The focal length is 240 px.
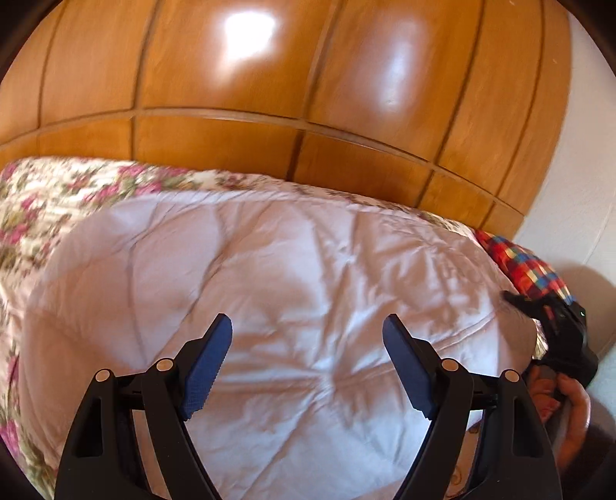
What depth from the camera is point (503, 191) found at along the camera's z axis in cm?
65.2

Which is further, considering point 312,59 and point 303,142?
point 303,142

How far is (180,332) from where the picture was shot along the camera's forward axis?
0.160 m

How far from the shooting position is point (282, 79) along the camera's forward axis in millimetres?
383

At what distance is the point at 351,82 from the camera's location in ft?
1.315

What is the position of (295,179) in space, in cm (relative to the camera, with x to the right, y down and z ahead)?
(-2.6, -17.8, 53.5)

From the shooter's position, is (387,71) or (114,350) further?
(387,71)

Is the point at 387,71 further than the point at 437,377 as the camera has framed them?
Yes

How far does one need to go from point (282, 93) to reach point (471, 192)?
0.658 meters

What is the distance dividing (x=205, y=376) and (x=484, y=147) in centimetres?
84.1

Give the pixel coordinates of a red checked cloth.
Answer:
[528,265]

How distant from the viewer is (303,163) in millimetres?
513

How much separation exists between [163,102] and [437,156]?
0.692 m

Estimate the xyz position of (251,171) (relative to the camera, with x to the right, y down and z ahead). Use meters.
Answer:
(-0.125, -0.191, 0.502)

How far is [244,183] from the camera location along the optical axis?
1.398 ft

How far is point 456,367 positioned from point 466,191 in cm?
77.4

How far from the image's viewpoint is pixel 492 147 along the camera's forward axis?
52.8cm

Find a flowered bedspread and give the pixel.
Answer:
(57, 192)

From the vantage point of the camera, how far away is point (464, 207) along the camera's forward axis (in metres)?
0.671
